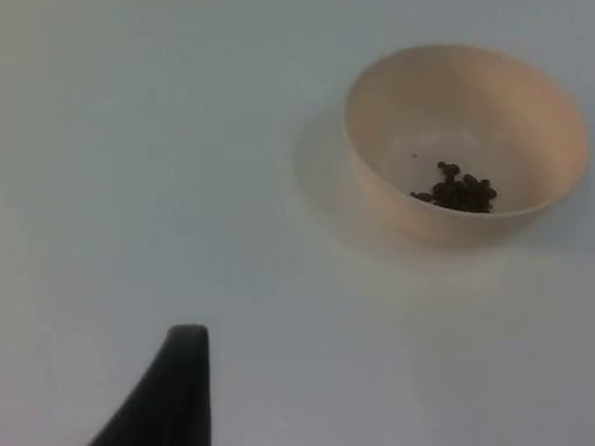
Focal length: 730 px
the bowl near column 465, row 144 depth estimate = 51.8 cm
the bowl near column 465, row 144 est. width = 14.1 cm
